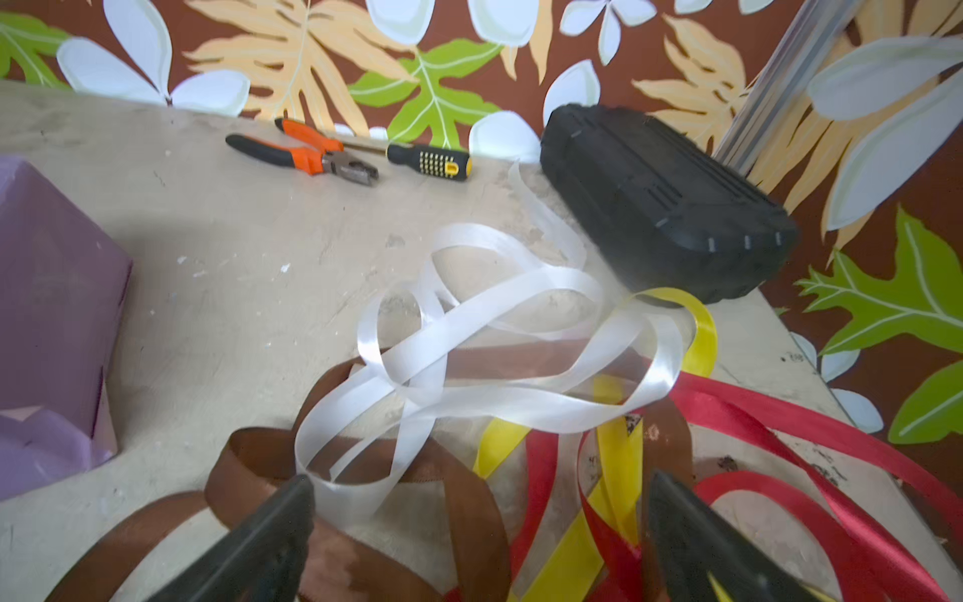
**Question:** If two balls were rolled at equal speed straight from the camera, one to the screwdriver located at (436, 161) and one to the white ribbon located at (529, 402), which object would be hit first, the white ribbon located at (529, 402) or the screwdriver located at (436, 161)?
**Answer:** the white ribbon

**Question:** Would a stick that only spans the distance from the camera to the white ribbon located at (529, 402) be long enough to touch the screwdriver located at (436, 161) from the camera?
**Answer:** no

